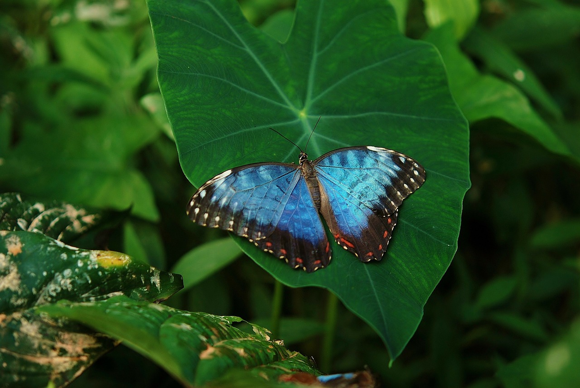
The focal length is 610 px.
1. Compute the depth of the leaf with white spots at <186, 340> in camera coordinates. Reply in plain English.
Its depth is about 224 mm.
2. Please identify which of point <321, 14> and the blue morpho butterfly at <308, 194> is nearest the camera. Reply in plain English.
That would be the blue morpho butterfly at <308, 194>.
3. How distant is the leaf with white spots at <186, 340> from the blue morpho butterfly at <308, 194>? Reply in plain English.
Approximately 95 mm.
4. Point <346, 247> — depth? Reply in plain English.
Depth: 271 mm.
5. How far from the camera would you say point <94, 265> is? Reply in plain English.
That's 255 mm.
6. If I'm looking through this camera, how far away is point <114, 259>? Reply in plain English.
The camera is 257 mm from point <114, 259>.
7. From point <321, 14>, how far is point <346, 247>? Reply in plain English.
Around 141 mm, point to point.
